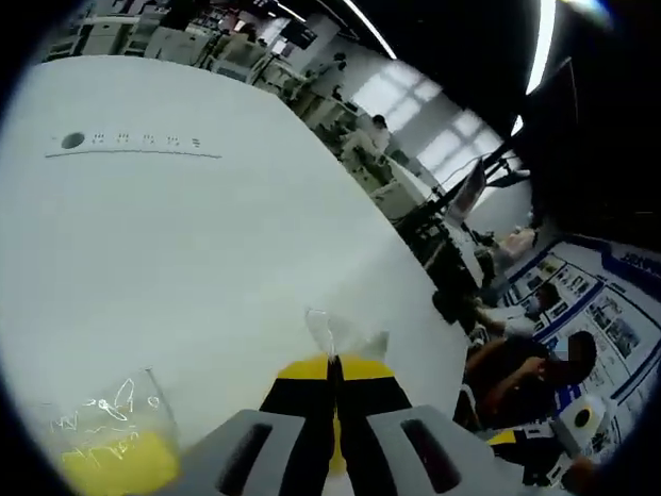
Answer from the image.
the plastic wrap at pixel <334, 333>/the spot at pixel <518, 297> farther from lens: spot at pixel <518, 297>
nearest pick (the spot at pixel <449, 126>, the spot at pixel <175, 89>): spot at pixel <175, 89>
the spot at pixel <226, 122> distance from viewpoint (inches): 15.2
